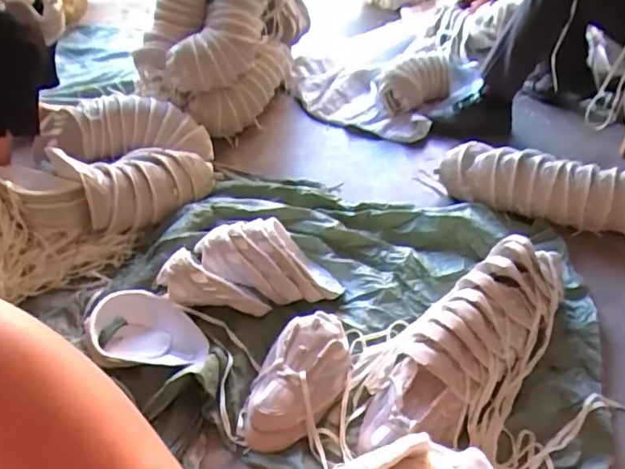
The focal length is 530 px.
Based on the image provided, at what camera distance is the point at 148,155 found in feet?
3.869

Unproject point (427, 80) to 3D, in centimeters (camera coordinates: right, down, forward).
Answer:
(31.7, -42.5, 144.6)

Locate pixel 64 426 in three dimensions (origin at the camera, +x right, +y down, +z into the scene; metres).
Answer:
(-0.111, 0.087, 0.246)

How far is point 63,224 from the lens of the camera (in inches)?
44.50

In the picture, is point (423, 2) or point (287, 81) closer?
point (287, 81)

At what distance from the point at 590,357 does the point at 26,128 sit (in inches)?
49.06

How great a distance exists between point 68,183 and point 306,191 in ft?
1.681

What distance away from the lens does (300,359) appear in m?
0.902

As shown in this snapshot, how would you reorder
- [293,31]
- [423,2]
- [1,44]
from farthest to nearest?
[423,2], [293,31], [1,44]

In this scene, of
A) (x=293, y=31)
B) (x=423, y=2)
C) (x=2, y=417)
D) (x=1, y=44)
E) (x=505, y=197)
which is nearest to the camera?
(x=2, y=417)

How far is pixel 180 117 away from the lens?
50.19 inches

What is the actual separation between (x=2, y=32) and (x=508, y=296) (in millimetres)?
1065

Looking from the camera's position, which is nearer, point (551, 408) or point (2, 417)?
point (2, 417)

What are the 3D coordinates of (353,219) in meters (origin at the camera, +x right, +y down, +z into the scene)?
(0.096, -0.034, 1.211)

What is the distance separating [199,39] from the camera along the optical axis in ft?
4.033

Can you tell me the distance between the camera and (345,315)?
1044 mm

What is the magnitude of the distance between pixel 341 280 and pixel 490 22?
0.983 metres

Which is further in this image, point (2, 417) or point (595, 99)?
point (595, 99)

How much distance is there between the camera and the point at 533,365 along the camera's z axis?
973mm

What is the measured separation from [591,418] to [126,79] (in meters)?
1.343

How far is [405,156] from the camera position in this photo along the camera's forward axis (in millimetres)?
1477

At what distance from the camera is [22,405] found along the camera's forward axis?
9.85 inches

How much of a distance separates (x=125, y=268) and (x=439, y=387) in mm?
659
